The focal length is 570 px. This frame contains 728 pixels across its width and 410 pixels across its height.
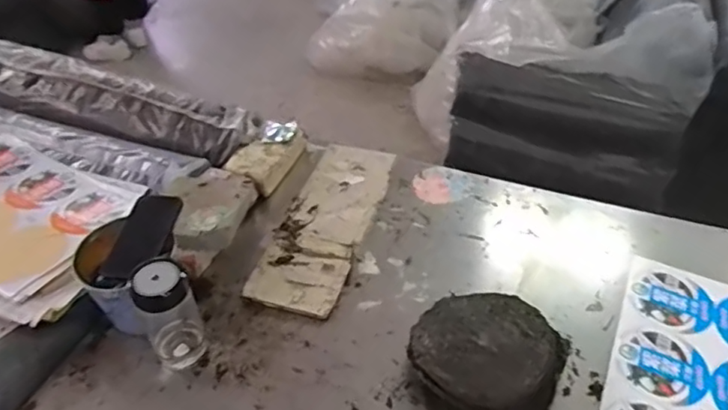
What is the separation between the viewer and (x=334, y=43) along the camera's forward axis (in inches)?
100.33

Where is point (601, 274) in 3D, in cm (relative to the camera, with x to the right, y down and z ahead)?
(42.4, 12.4, 101.3)

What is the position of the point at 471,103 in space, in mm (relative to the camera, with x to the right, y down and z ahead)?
(337, -317, 1779)

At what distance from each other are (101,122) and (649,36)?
1.441 meters

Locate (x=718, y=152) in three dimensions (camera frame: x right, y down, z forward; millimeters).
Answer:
(1124, -165, 1792)

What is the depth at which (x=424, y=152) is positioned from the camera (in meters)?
2.355

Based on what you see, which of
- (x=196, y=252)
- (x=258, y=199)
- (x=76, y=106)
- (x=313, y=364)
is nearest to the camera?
(x=313, y=364)

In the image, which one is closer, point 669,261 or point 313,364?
point 313,364

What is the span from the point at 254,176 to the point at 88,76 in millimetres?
531

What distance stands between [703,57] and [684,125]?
19.0cm

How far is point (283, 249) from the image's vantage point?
3.424ft

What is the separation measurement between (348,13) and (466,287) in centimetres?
186.8

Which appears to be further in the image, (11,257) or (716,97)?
(716,97)

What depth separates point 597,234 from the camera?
109.1 cm

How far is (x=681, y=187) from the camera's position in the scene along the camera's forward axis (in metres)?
1.878

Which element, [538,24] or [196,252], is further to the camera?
[538,24]

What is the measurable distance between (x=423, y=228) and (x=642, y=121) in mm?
930

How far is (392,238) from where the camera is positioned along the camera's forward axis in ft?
3.556

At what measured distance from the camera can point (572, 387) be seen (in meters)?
0.858

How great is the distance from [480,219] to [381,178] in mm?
221

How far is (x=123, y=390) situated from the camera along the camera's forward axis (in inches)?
34.76

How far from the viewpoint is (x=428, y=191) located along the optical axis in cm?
117.9

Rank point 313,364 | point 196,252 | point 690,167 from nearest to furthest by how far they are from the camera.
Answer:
point 313,364 < point 196,252 < point 690,167
